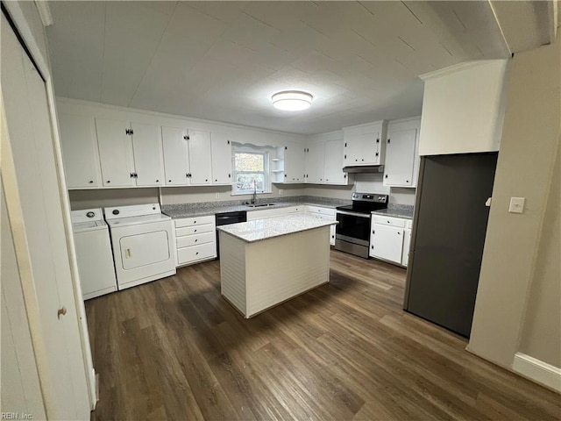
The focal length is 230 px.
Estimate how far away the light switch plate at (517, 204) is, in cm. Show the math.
Endpoints: (508, 205), (524, 205)
True span ≈ 11.3 cm
Apparent span = 524 − 508 = 16 px
Distance from the camera = focal length × true span ÷ apparent span = 230 × 11.3 ÷ 16 = 162.4 cm
